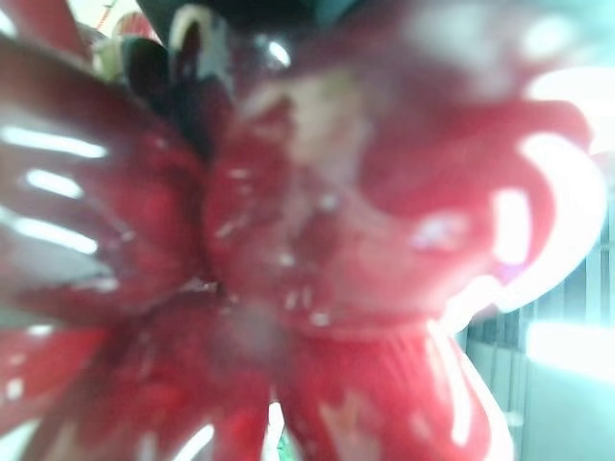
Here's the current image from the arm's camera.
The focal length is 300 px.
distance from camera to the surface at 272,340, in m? It's roughly 0.069 m from the lens.
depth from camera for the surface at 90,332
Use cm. That's 6.7 cm.
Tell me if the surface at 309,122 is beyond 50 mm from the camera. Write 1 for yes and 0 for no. 1
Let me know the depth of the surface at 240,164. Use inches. Depth: 2.9 in.
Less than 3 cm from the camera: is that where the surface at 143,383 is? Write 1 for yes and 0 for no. 0
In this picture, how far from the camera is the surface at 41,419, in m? About 0.064 m from the camera.
